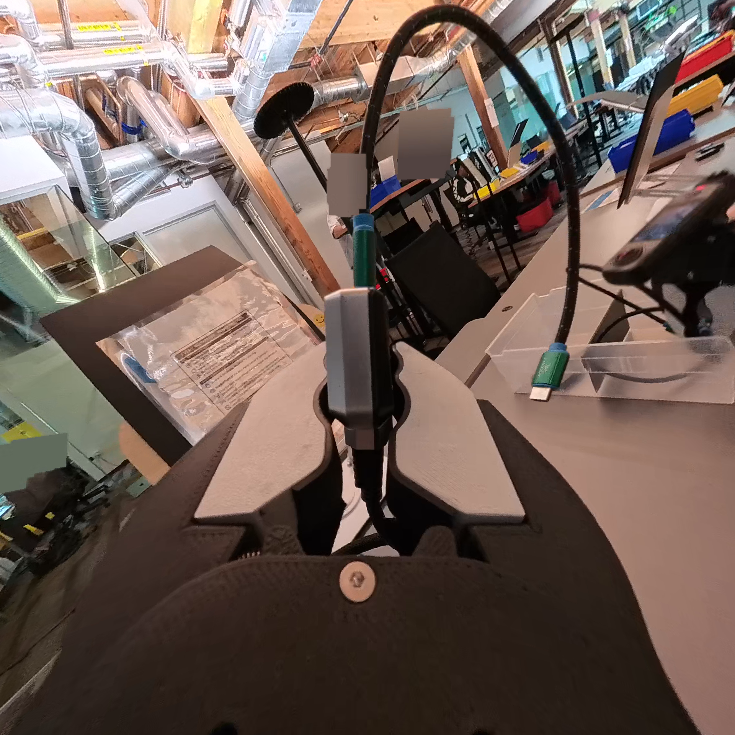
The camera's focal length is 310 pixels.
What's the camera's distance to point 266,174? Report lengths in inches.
Roughly 111.7 inches.
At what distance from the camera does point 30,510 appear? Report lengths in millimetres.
Maybe 3751 millimetres.
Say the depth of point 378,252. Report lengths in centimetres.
Looks like 268.2 centimetres.
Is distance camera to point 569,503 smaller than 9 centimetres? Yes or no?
yes
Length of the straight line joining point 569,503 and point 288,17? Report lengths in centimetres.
Looks like 334.4 centimetres.
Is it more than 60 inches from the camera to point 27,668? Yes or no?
yes
